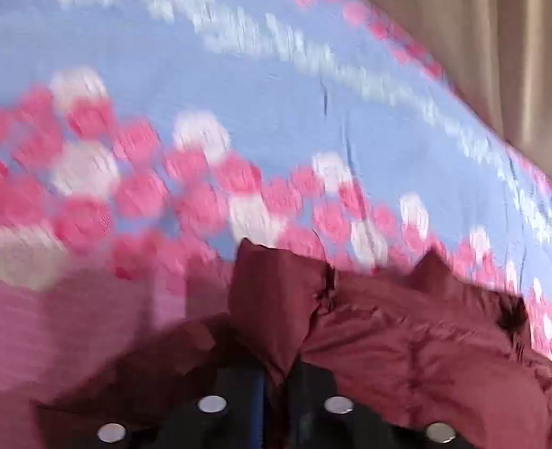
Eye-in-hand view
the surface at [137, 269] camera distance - 14.8 centimetres
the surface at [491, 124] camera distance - 46.6 centimetres
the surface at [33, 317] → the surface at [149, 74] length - 17.6 centimetres
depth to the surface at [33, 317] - 11.0 centimetres
